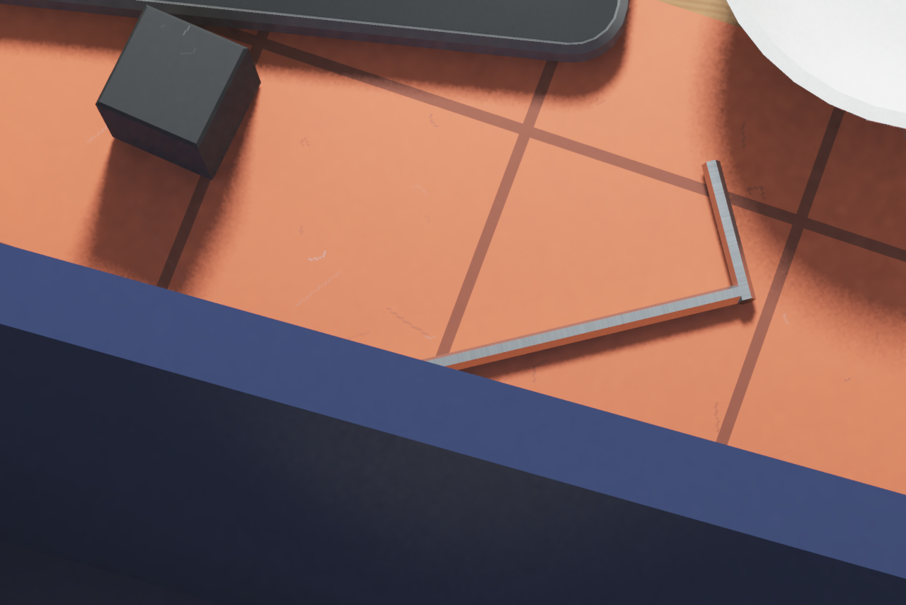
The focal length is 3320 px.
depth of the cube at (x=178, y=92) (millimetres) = 642
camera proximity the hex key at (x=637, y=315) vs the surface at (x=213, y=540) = surface at (x=213, y=540)
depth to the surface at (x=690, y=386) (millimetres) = 644
